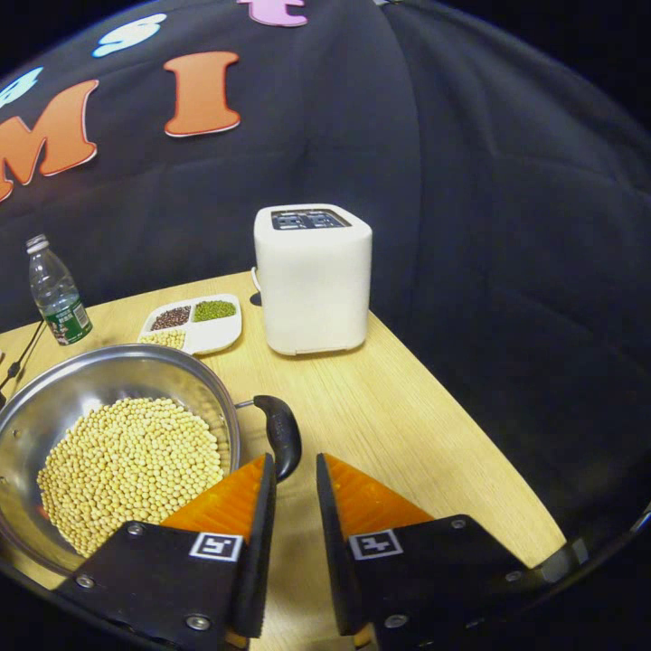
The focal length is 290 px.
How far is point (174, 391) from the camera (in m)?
0.25
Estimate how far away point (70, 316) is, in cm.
27.8
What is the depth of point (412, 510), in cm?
8.1
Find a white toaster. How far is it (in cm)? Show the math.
Pixel: (312, 278)
Edge pixels: (255, 280), (371, 280)
Apparent size = 371 - 255 = 116 px
True size ≈ 10.8 cm
Depth = focal length · true size / apparent size = 290 · 10.8 / 116 = 27.0 cm
